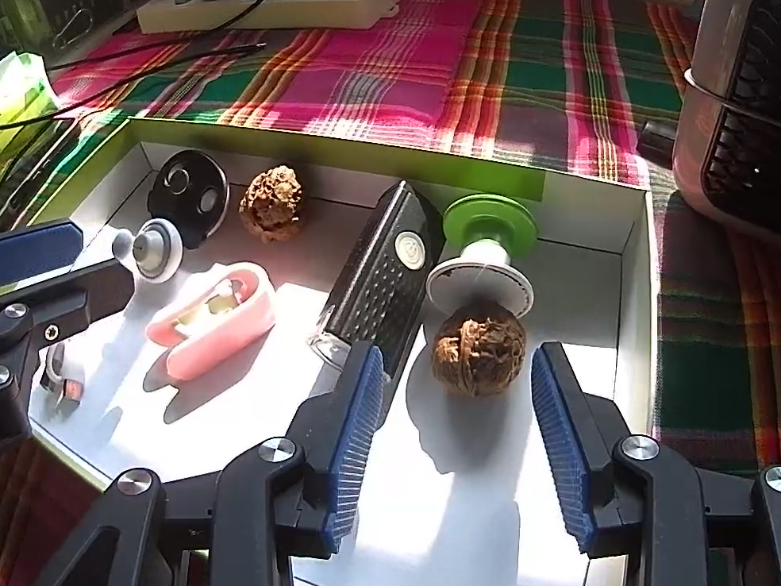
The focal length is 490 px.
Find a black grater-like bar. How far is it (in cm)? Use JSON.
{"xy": [381, 277], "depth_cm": 15.0}
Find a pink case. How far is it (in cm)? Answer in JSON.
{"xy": [214, 317], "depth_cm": 15.2}
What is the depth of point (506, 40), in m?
0.323
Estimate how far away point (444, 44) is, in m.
0.319
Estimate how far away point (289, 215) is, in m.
0.177
